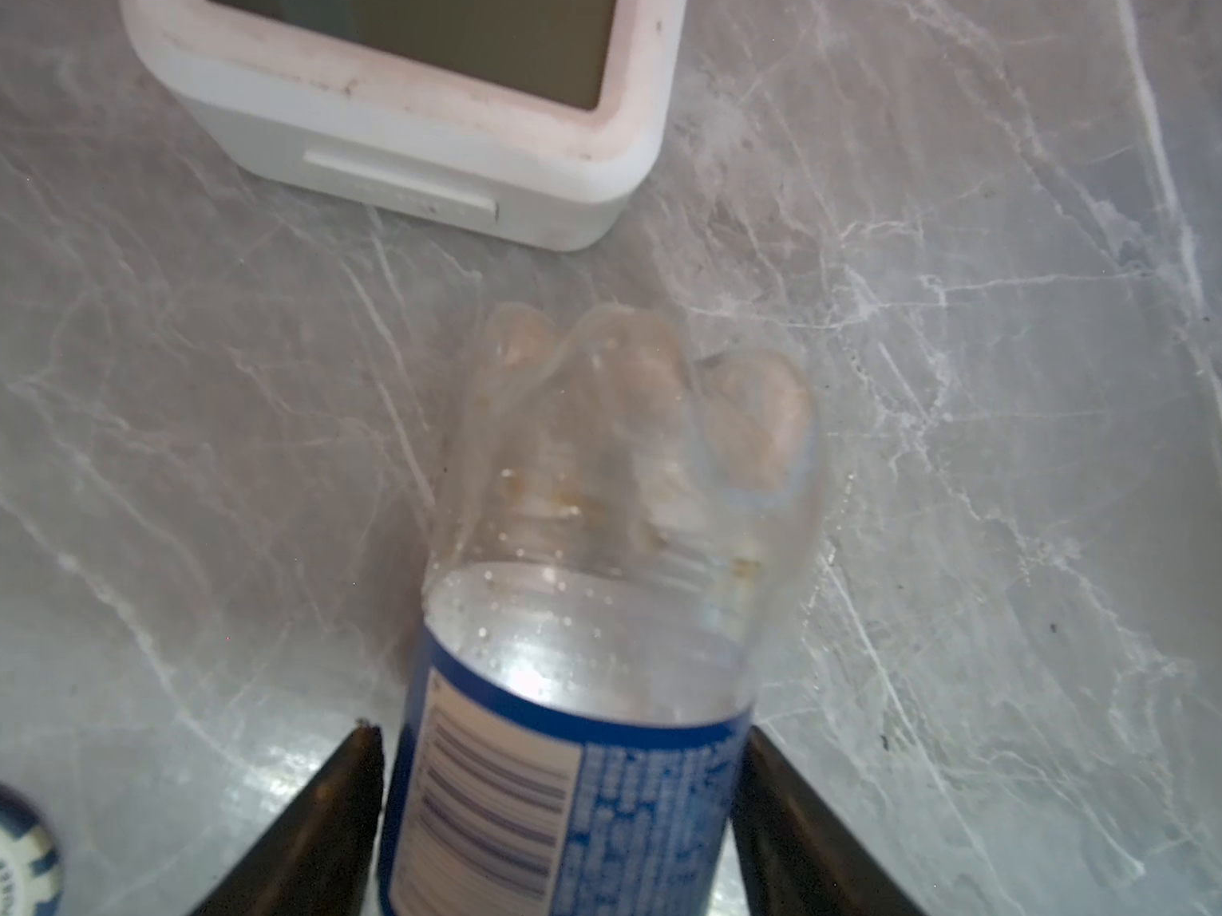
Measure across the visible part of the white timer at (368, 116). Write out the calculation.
True span ≈ 8.2 cm
Endpoints: (193, 116), (665, 116)
Apparent span = 665 − 193 = 472 px
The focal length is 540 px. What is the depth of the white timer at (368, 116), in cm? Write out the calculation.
Distance = focal length × true span / apparent span = 540 × 8.2 / 472 = 9.4 cm
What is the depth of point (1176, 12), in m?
0.141
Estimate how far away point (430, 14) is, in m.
0.088
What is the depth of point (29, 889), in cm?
11.0
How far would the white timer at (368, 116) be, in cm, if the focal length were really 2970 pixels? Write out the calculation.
Distance = focal length × true span / apparent span = 2970 × 8.2 / 472 = 51.6 cm
